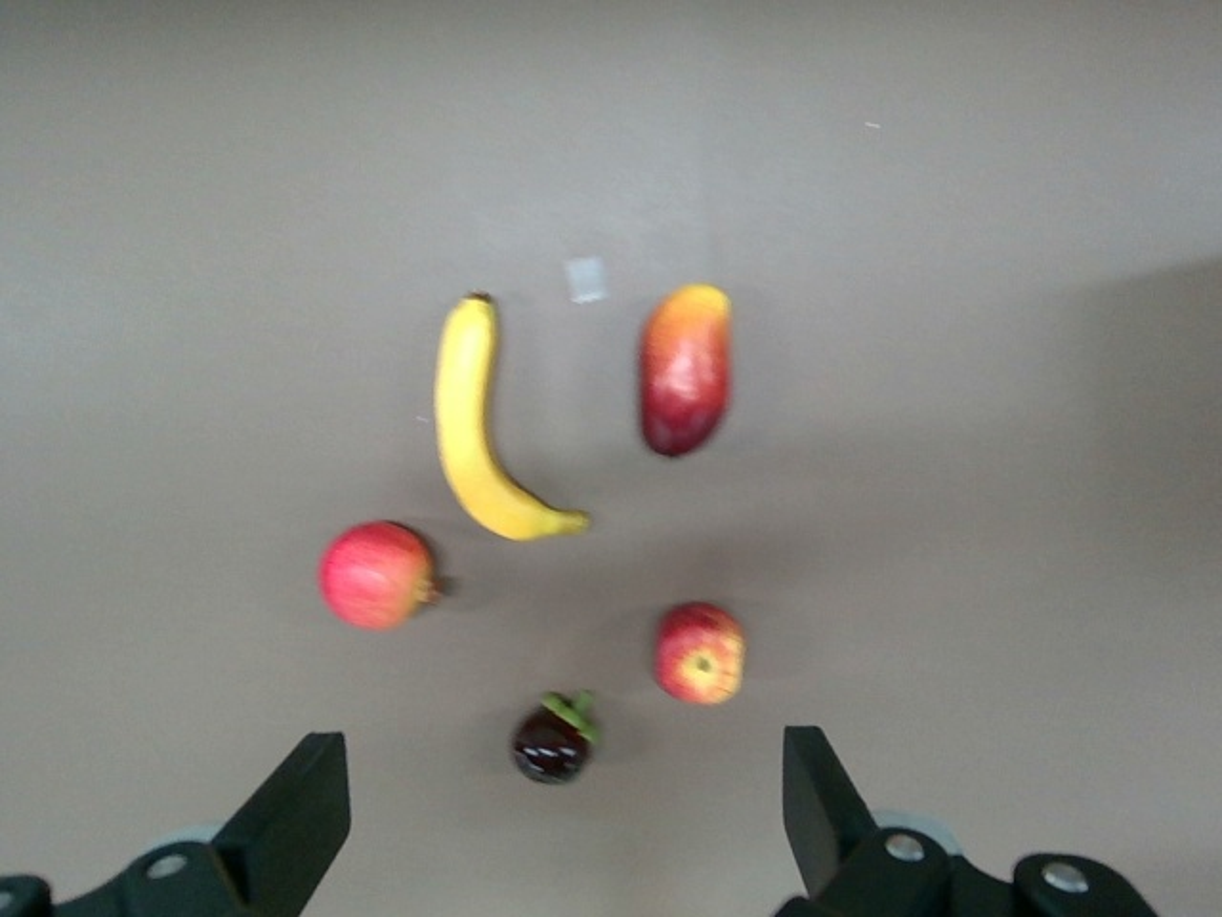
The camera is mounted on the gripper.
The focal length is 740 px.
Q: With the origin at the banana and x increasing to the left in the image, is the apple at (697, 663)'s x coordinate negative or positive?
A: negative
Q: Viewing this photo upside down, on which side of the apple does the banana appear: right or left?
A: right
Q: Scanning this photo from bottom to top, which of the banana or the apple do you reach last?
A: the banana
